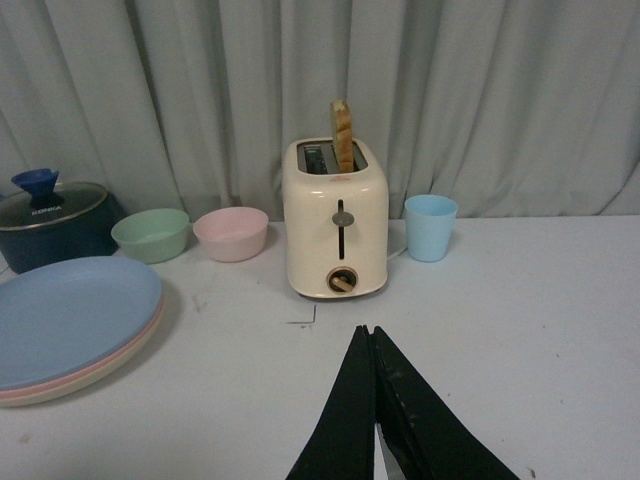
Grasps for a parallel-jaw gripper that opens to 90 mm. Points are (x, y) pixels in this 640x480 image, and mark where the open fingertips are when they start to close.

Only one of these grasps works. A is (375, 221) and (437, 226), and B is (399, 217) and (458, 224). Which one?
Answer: B

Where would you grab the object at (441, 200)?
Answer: [[398, 218], [460, 225]]

